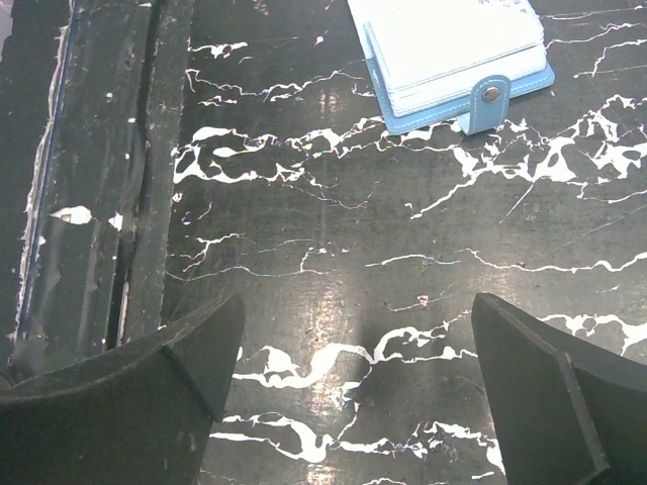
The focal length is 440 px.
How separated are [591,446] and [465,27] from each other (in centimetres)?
24.6

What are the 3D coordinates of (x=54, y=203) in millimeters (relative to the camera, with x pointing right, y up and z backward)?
(-188, 27, -323)

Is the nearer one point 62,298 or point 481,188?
point 481,188

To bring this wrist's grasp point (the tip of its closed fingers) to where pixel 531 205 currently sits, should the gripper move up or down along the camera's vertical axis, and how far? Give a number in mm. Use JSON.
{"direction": "up", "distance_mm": 42}

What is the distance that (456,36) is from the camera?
25.1 centimetres

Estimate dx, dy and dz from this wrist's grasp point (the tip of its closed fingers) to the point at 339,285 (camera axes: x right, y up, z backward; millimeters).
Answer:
(-2, -5, -110)

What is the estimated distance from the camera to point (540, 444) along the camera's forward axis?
0.292ft

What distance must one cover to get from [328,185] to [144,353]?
0.192 metres

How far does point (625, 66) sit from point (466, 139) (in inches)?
4.09

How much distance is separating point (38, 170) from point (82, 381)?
305 millimetres

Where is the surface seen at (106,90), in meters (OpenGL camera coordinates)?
(-0.158, 0.111, -0.336)

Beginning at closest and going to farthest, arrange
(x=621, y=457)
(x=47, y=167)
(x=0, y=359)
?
1. (x=621, y=457)
2. (x=0, y=359)
3. (x=47, y=167)

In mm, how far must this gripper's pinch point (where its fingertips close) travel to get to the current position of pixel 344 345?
108

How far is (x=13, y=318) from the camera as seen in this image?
0.306 metres

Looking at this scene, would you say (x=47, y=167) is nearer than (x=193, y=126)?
No

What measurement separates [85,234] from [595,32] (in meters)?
0.355

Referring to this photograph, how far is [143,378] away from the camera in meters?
0.085

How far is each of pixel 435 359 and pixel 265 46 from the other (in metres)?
0.235

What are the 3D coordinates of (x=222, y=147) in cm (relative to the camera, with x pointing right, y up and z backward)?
(-6.6, 6.3, -29.9)

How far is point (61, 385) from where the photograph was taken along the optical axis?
7.7cm

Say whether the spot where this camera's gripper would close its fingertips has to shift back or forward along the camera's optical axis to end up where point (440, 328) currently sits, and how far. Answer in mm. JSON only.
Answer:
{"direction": "forward", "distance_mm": 90}

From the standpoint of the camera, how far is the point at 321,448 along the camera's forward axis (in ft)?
0.790

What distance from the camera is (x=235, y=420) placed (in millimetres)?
256

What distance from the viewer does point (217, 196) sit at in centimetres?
29.1

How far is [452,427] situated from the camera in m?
0.226

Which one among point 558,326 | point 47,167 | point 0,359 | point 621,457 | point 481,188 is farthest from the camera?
point 47,167
